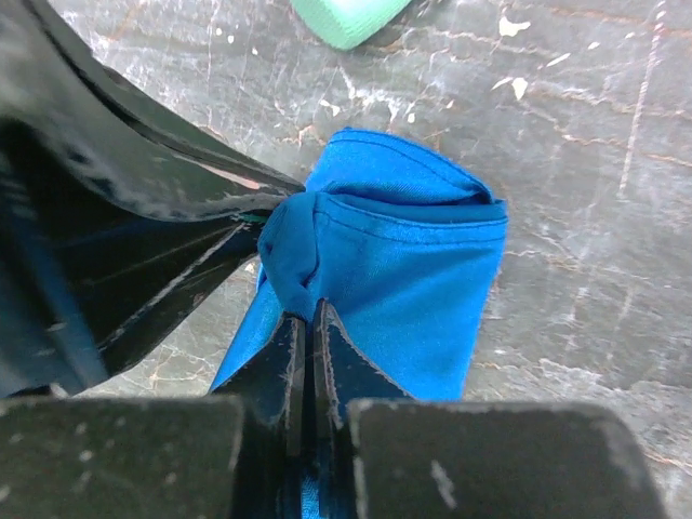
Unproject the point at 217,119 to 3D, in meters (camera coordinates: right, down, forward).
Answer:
(-0.057, -0.062, 0.203)

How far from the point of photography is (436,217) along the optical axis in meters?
0.16

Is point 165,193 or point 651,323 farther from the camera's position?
point 651,323

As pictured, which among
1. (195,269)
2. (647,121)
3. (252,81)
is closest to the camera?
(195,269)

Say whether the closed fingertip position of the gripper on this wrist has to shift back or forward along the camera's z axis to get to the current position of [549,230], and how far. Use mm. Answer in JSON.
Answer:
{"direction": "forward", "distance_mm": 29}

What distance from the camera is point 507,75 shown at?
18.6 cm

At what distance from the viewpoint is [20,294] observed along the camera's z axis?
60mm

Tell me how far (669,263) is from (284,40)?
17.3 cm

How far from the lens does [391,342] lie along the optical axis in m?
0.16

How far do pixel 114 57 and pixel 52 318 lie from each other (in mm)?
187

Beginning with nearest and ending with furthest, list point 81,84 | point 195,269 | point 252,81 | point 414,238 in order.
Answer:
point 81,84
point 195,269
point 414,238
point 252,81

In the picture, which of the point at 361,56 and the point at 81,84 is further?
the point at 361,56

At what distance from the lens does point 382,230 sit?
0.506ft

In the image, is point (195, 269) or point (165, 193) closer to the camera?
point (165, 193)

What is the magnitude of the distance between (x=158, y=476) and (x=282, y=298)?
0.357 ft

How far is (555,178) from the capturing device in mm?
180

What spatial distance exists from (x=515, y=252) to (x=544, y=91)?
0.06 m

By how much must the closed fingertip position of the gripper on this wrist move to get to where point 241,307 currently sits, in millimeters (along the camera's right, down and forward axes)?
(-33, 3, 44)

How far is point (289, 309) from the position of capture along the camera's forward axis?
0.438 ft

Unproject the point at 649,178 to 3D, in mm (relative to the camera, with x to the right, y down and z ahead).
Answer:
(109, -29, 175)

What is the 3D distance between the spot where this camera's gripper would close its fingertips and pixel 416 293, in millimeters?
38

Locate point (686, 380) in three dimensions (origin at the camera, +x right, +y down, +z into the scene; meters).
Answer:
(0.116, 0.041, 0.167)

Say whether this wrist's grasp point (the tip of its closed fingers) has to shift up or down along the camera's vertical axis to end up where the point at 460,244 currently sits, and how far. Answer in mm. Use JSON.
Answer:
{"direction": "up", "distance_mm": 22}

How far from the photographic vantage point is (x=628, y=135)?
0.18 meters

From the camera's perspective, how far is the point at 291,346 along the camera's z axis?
0.10m

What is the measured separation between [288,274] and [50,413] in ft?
0.36
